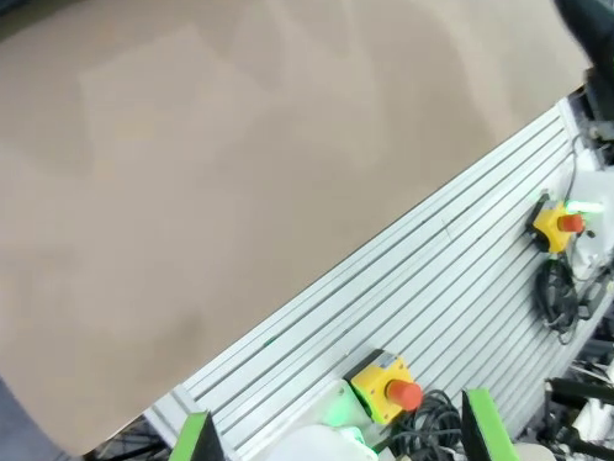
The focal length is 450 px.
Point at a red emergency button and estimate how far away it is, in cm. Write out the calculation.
Pixel: (403, 395)
Edges: (386, 392), (422, 398)
Size in the image = sqrt((422 - 386)^2 + (398 - 392)^2) = 36 px
Real size ≈ 4.9 cm
Distance = focal length * real size / size in the image = 450 * 4.9 / 36 = 61.2 cm
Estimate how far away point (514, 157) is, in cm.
80.8
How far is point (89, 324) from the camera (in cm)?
33.5
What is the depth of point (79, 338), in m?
0.331
